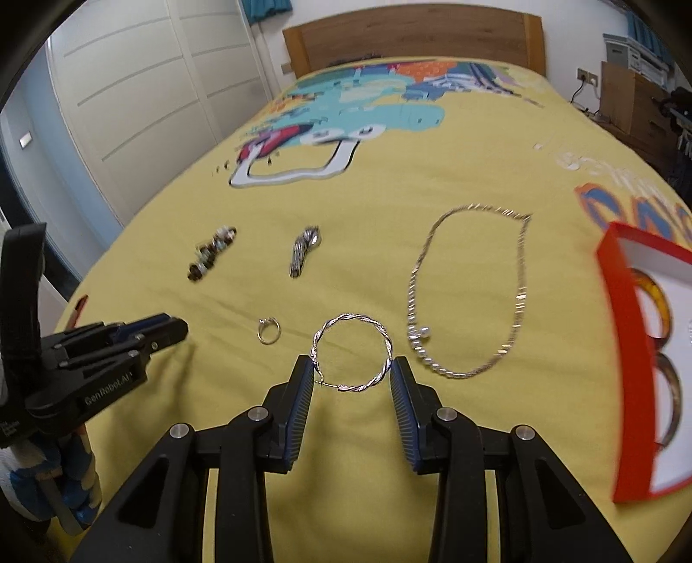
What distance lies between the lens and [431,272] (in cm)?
18.5

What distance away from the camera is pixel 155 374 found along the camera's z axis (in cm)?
19.0

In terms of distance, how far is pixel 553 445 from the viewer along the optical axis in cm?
9.6

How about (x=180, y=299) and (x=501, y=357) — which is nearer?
(x=501, y=357)

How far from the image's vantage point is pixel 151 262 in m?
0.317

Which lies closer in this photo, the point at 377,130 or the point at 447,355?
the point at 447,355

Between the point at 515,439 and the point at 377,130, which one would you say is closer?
the point at 515,439

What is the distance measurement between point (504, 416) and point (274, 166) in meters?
0.436

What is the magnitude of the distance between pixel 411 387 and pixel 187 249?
1.071 ft

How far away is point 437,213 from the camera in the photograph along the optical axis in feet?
0.722

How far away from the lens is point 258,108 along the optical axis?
54.50 inches

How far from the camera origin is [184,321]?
17.8 centimetres

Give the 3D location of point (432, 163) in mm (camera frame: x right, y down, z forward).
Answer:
(96, -158, 281)

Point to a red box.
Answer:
(627, 390)

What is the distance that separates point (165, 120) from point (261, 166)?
0.981 meters

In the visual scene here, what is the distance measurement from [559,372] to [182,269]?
0.370 metres

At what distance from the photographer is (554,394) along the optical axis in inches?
4.45

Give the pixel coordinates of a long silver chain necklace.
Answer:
(472, 295)

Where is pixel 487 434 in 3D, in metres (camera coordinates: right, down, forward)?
(0.042, 0.043, 0.067)

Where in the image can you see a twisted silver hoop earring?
(353, 353)
